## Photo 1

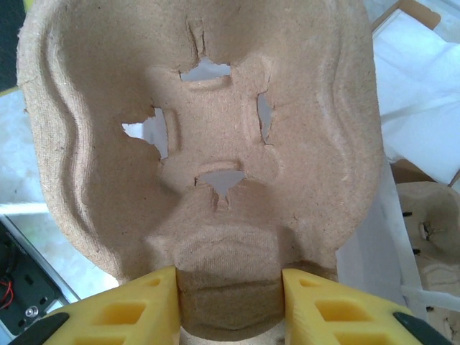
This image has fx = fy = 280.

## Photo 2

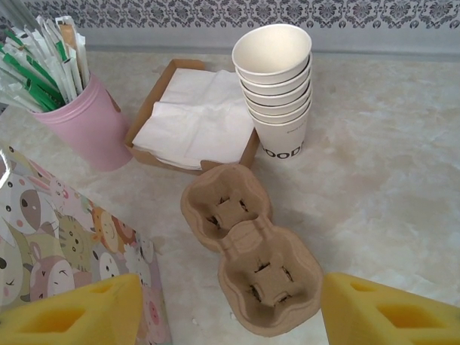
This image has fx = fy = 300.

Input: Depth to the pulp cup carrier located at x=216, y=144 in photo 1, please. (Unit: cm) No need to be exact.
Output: Maybe 11cm.
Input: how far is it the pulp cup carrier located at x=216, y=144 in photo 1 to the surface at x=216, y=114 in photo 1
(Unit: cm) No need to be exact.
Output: Roughly 1cm.
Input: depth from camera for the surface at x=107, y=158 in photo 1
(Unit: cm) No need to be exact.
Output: 9cm or so.
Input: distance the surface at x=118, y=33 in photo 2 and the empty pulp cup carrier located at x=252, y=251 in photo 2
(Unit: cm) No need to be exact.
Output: Around 66cm.
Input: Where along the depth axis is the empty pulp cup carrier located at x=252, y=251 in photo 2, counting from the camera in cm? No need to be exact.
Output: Approximately 34cm.
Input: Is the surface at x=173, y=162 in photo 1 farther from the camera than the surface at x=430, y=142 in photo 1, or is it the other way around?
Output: The surface at x=430, y=142 in photo 1 is deeper.
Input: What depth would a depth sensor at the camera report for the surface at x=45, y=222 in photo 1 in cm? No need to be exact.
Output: Around 40cm.
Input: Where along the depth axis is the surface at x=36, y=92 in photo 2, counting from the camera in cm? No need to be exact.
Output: About 37cm from the camera.
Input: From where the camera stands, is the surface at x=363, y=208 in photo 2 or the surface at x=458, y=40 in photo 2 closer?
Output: I'd say the surface at x=363, y=208 in photo 2.
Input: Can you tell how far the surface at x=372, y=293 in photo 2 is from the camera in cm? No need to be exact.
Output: Maybe 7cm.
